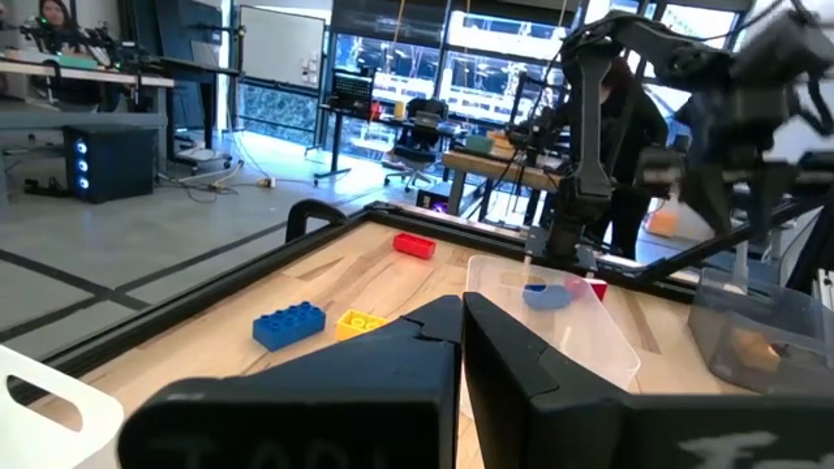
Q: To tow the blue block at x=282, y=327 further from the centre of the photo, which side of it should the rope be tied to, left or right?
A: left
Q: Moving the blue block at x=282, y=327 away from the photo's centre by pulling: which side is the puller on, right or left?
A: left
